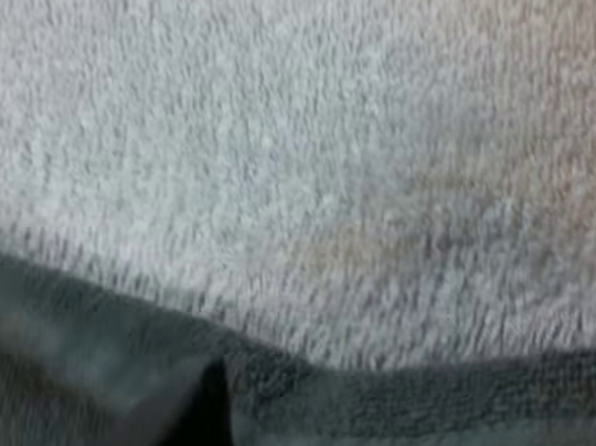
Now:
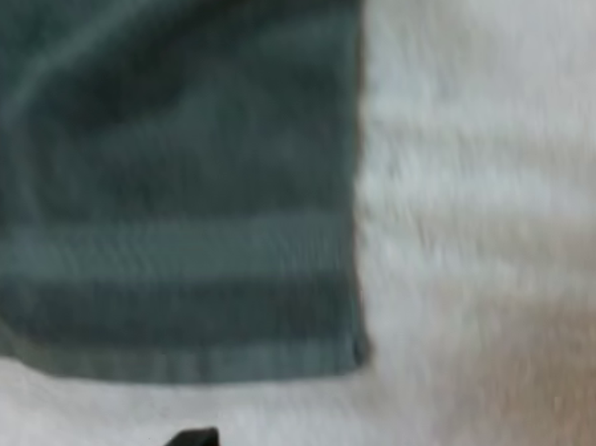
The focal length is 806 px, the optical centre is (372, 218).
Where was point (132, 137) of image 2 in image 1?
out of view
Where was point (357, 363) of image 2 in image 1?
out of view
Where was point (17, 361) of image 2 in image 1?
out of view
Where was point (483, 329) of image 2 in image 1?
out of view
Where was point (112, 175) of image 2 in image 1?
out of view
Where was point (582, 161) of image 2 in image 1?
out of view
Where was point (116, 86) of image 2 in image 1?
out of view
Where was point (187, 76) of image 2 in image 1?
out of view
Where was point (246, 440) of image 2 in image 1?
out of view
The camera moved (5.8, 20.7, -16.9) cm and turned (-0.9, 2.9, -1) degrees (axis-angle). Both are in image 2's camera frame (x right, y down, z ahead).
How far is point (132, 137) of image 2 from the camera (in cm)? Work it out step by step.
Match in image 1: out of view, so can't triangulate
Depth by eye: about 36.7 cm
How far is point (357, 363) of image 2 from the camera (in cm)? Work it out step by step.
Match in image 1: out of view, so can't triangulate
Depth by eye: about 34.1 cm
